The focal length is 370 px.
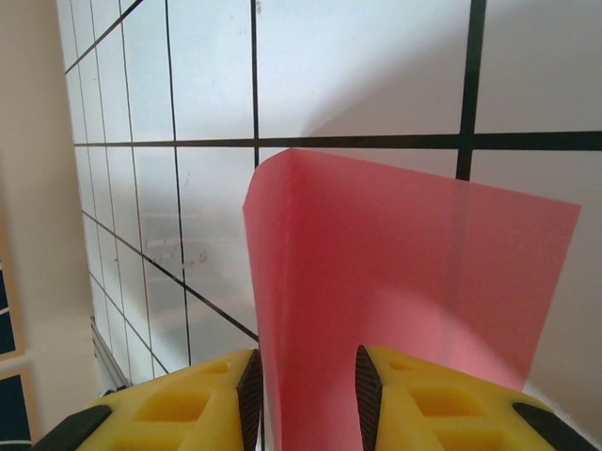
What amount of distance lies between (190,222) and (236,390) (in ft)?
0.614

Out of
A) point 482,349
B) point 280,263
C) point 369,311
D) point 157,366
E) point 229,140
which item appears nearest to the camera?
point 482,349

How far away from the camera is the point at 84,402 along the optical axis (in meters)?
0.680

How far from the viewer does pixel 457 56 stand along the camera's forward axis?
0.309 ft

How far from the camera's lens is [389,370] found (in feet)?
0.246

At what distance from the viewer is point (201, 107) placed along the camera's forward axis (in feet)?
0.685

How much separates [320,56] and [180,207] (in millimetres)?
159

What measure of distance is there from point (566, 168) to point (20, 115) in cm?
67.8

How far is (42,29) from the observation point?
53.7 cm

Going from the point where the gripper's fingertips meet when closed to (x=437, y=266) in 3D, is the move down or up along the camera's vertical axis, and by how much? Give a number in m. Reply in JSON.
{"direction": "up", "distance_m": 0.024}

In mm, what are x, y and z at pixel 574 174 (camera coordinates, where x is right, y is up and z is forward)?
(58, 12, 78)

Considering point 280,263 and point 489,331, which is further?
point 280,263

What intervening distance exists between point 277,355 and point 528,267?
123 millimetres

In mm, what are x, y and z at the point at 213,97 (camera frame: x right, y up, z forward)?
(-46, 70, 196)

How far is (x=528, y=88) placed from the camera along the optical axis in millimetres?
83

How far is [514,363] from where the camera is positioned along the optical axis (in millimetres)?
94

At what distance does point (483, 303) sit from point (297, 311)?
83 mm

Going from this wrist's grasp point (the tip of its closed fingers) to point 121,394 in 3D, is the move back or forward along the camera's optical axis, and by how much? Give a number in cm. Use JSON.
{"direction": "back", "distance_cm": 2.6}

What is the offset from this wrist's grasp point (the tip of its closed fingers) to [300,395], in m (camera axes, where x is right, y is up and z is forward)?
(-0.002, -0.042, 0.077)

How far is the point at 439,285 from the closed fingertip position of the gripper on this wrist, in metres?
0.045

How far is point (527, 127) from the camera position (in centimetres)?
8.4

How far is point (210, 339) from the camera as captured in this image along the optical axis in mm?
245

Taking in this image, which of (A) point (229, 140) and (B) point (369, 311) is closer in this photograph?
(B) point (369, 311)

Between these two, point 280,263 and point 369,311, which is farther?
point 280,263

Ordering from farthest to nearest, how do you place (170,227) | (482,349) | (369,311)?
1. (170,227)
2. (369,311)
3. (482,349)

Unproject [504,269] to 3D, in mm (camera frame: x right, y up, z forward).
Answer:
(51, -10, 92)

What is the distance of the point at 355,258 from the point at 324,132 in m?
0.047
